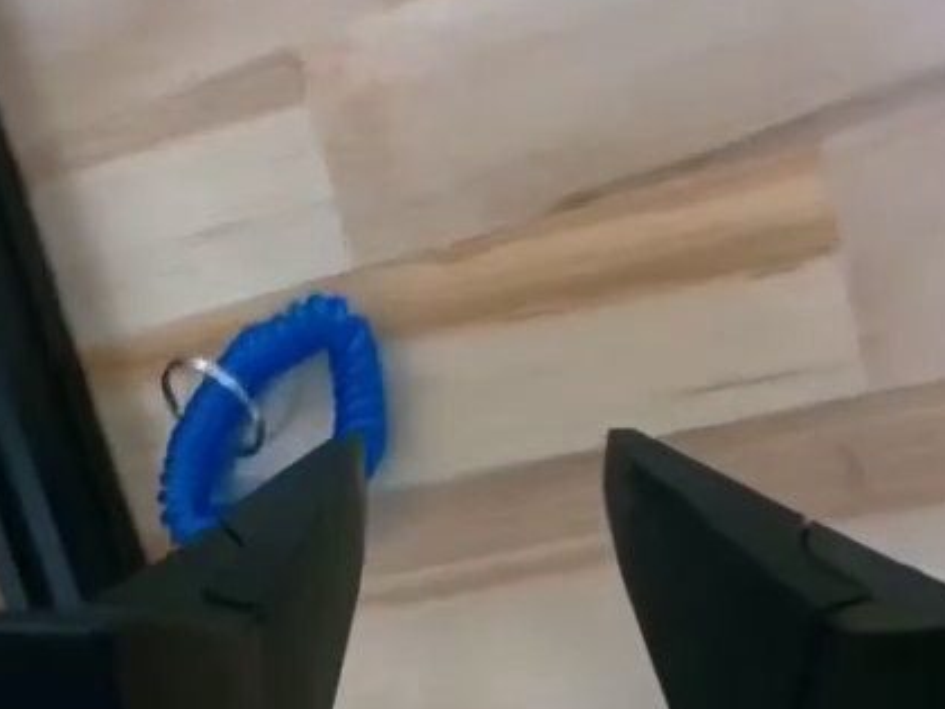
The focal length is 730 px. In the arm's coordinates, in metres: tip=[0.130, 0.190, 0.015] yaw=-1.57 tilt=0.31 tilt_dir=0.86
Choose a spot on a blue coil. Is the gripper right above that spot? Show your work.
Blue coil: pixel (316, 329)
Going straight down, the gripper lands at: (515, 406)
Offset right in the image ~ -0.038 m
Offset up in the image ~ 0.014 m
Image right, in the arm's axes = (cos(yaw), sin(yaw)) = (cos(-1.57), sin(-1.57)) = (0.001, -1.000)
Image up, in the arm's axes = (-sin(yaw), cos(yaw)) = (1.000, 0.001)
Move = offset right * image right + offset up * image up = -0.038 * (0.001, -1.000) + 0.014 * (1.000, 0.001) = (0.014, 0.038) m
Target = tip + move = (0.130, 0.190) + (0.014, 0.038) = (0.144, 0.228) m
Distance to move = sqrt(0.014**2 + 0.038**2) = 0.040 m
Lined up (within 0.02 m)? 0.040 >= 0.02, so no
